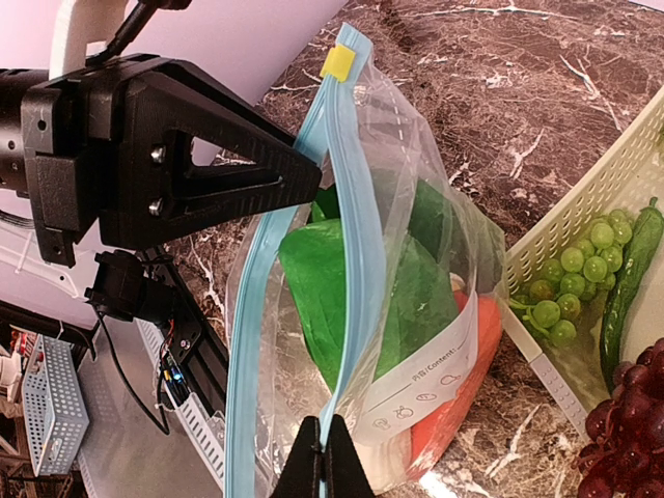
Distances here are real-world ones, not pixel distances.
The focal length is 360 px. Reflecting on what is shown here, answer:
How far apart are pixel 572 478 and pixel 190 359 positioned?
1.509ft

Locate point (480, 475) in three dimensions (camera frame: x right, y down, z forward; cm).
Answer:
(12.8, 18.3, 22.8)

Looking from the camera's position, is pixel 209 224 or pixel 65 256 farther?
pixel 209 224

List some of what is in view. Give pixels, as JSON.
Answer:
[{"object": "red pepper", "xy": [457, 405]}]

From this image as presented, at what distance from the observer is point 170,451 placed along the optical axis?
0.408 meters

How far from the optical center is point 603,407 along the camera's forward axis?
13.7cm

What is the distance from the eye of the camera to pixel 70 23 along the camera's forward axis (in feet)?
0.261

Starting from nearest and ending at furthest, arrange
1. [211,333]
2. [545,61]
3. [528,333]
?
1. [528,333]
2. [545,61]
3. [211,333]

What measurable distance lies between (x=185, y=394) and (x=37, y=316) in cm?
41.4

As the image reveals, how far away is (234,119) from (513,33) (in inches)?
17.61

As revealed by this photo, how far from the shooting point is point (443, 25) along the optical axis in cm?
43.7

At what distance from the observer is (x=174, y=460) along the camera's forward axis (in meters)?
0.398

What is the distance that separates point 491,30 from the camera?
38.6 cm

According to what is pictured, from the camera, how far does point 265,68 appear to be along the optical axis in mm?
618

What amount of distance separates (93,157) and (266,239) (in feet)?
0.280

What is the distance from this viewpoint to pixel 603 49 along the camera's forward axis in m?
0.286

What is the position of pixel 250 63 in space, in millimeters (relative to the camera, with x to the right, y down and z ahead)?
(-135, -348, 596)

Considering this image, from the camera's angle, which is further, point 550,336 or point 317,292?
point 550,336
